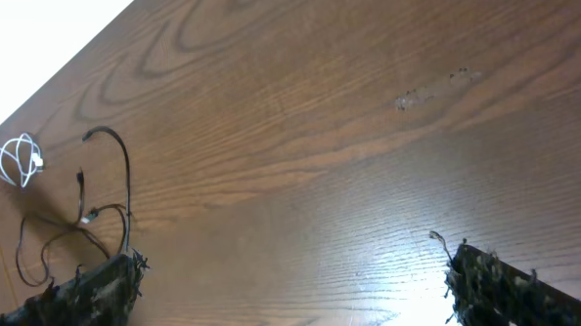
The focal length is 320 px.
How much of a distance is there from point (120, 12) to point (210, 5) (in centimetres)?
18.6

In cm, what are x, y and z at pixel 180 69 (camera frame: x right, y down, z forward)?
(-16.2, -13.7, 46.3)

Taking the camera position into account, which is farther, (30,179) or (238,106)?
(30,179)

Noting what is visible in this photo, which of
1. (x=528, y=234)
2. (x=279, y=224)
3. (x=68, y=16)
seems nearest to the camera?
(x=528, y=234)

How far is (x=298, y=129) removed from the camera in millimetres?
391

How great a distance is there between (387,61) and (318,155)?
0.426 ft

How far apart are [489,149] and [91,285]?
335 millimetres

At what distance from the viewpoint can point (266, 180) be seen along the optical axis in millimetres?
422

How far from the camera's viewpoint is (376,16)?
33.6 centimetres

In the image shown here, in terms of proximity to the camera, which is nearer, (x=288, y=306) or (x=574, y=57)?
(x=574, y=57)

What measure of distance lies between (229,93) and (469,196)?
0.31 m

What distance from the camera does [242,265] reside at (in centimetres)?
46.0

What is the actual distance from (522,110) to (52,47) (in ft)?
2.24

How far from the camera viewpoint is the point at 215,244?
1.563 ft

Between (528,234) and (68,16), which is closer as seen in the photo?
(528,234)

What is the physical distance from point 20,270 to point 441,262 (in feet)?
3.20

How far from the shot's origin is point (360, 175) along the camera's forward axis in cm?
36.5

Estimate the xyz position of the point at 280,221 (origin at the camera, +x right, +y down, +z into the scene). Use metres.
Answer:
(-0.014, 0.077, 0.421)

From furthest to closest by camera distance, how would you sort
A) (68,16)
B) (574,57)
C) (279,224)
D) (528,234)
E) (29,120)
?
(29,120), (68,16), (279,224), (528,234), (574,57)

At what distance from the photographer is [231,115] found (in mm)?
434

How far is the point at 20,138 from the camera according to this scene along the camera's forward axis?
692 millimetres

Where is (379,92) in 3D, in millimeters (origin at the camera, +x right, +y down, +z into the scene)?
(95, -76, 344)

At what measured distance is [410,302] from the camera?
35.9cm
